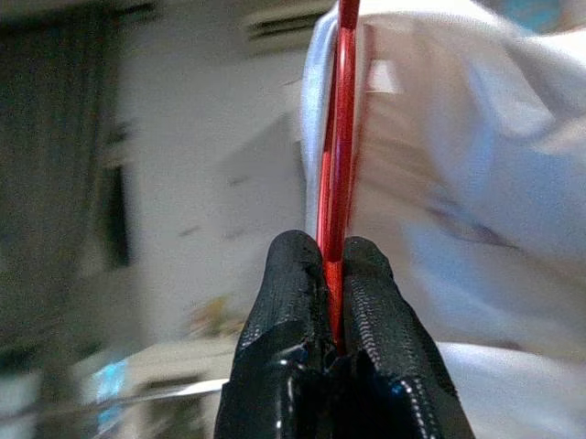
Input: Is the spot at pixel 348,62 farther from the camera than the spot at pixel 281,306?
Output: yes
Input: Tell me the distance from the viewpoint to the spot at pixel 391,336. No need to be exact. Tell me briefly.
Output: That's 6cm.
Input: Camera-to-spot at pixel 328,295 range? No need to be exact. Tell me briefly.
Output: It's roughly 7cm from the lens.
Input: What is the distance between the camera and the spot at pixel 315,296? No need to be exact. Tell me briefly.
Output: 7cm, roughly.
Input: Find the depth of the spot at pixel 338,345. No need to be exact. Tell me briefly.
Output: Its depth is about 7cm.
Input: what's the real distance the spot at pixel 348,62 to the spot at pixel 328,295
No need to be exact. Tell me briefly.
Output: Best guess: 5cm.
